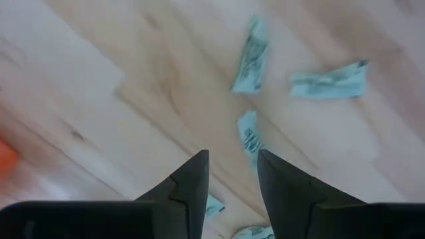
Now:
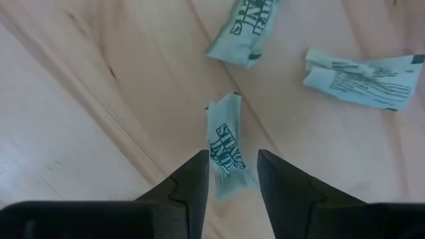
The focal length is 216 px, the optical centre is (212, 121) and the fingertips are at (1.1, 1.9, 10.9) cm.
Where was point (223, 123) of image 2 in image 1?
[248, 128]
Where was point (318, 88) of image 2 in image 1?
[301, 96]
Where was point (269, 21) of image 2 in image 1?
[262, 66]
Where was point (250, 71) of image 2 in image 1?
[258, 95]
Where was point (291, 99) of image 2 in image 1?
[287, 105]
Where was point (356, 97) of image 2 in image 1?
[327, 95]
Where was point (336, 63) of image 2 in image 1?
[308, 79]
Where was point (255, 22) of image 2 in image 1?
[254, 68]
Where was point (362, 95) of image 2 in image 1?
[331, 93]
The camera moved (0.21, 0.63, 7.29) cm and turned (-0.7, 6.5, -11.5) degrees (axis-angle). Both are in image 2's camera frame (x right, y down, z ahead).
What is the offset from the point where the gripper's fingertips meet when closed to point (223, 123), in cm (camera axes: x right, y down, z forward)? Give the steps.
In image 1: (248, 128)
Lens distortion: small
Without the rotation = (248, 128) rotated by (0.7, -6.5, 11.5) degrees = (222, 130)
Parallax in y = 130 - 123 = 7 px, too small to triangulate
Depth: about 10.8 cm
Right of the camera = (x - centre x) * depth / focal length = (223 - 212) * 10.8 / 216 = 0.6 cm
Down from the camera = (y - centre y) * depth / focal length = (123 - 121) * 10.8 / 216 = 0.1 cm
Offset = (right, down, depth) - fingertips = (0.6, 0.1, 10.8) - (1.1, 1.9, 10.9) = (-0.5, -1.8, -0.1) cm
Is that point where the fingertips would close? maybe
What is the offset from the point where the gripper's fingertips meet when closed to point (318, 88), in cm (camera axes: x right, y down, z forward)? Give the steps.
In image 1: (301, 96)
Lens distortion: small
Without the rotation = (301, 96) rotated by (0.7, -6.5, 11.5) degrees = (277, 110)
Parallax in x = 277 - 318 = -41 px
Pixels from centre = 277 - 212 = 65 px
Depth = (focal length * move right - pixels from centre * move ahead) / parallax = (216 * 0.21 - 65 * 7.29) / (-41) = (45.36 - 473.85) / (-41) = -428.49 / (-41) = 10.5 cm
Right of the camera = (x - centre x) * depth / focal length = (318 - 212) * 10.5 / 216 = 5.2 cm
Down from the camera = (y - centre y) * depth / focal length = (88 - 121) * 10.5 / 216 = -1.6 cm
Offset = (right, down, depth) - fingertips = (5.2, -1.6, 10.5) - (1.1, 1.9, 10.9) = (4.1, -3.5, -0.4) cm
Is that point where the fingertips would close? no
